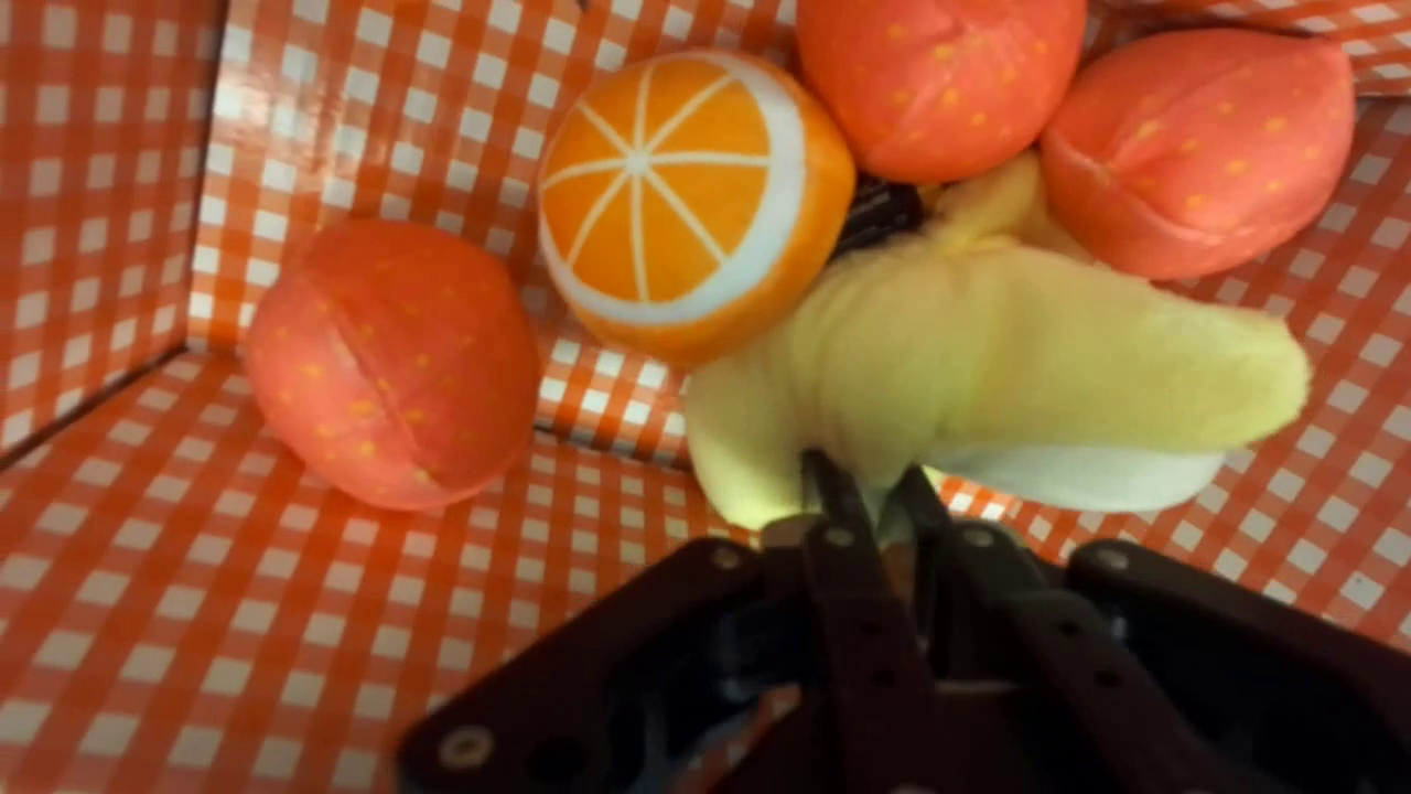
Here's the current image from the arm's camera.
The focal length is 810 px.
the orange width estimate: 5.6 centimeters
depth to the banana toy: 14.5 centimeters
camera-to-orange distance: 13.3 centimeters
